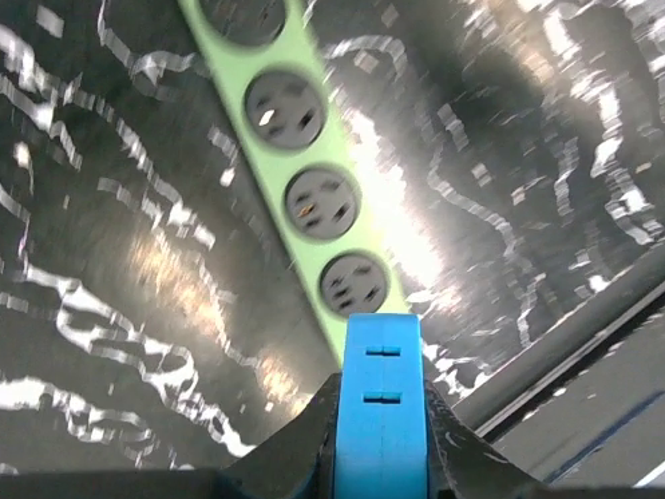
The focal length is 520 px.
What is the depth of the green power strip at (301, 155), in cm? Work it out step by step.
Physical size ~ 4.6 cm
Edges: (255, 176), (346, 136)
Size in pixels = sqrt((346 - 255)**2 + (176 - 136)**2) = 99 px
Distance from the camera = focal length * physical size / size in pixels = 520 * 4.6 / 99 = 24.2 cm
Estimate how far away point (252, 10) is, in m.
0.216
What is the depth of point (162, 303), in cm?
27.5
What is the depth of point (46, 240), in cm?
25.1
